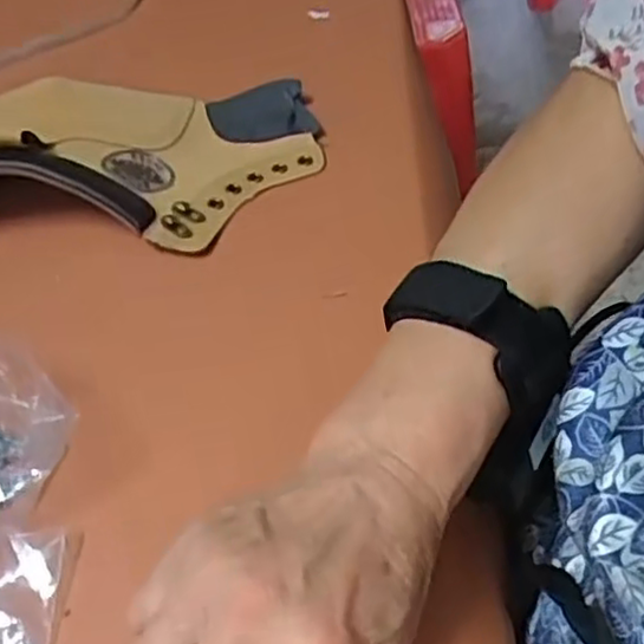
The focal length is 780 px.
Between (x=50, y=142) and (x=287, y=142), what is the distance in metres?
0.132

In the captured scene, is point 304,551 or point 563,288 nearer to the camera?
point 304,551

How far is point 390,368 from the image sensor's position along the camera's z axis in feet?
0.913

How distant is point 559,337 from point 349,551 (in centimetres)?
11.4

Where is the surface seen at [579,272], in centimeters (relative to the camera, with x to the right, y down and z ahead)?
(9.5, -1.8, 28.5)

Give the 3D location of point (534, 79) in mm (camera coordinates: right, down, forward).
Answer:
(480, -532, 1799)

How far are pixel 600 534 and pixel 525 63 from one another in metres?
1.761

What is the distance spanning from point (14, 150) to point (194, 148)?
3.99 inches

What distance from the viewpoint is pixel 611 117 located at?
28.5 centimetres

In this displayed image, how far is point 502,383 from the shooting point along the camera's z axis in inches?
10.65

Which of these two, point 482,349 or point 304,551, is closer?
point 304,551

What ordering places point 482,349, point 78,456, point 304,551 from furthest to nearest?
1. point 78,456
2. point 482,349
3. point 304,551

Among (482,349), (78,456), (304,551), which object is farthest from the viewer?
(78,456)

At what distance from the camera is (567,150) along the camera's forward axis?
0.291 metres

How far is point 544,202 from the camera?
0.286 metres

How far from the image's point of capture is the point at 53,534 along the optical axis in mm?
323

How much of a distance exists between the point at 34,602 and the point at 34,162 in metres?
0.230

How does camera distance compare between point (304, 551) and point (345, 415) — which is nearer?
point (304, 551)

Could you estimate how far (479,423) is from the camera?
26.3 cm

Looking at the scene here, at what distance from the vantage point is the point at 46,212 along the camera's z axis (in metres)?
0.457

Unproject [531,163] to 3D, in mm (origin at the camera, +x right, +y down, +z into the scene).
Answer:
(79, -58, 298)

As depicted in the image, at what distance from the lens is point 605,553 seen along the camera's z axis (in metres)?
0.198

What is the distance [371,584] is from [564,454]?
72mm
